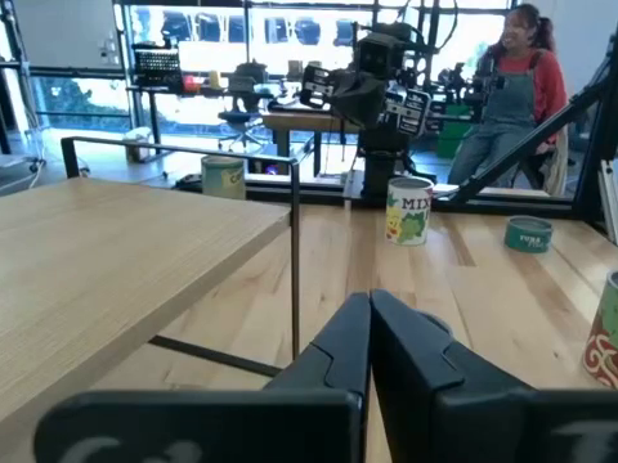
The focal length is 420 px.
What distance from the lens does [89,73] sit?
13.138 ft

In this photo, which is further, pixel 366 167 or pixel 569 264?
pixel 366 167

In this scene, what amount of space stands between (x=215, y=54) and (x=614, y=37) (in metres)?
3.644

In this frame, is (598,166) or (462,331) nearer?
(462,331)

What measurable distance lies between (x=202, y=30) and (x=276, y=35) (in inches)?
25.77

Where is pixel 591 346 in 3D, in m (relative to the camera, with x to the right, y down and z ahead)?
(0.242, 0.099, 0.342)

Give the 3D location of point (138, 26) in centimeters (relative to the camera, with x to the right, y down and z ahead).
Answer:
(-152.1, -183.6, 379.6)

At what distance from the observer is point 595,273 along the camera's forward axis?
20.45 inches

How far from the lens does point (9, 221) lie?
25.3cm

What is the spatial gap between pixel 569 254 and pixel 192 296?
573 mm

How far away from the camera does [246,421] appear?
36 mm

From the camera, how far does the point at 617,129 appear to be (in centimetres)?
63.3

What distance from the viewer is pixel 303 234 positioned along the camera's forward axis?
62.9cm

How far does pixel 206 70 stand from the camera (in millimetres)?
3755

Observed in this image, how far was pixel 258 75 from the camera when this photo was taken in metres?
3.650

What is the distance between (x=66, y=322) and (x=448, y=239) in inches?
21.46

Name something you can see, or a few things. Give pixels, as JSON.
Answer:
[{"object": "person", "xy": [518, 89]}]

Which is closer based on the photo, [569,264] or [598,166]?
[569,264]
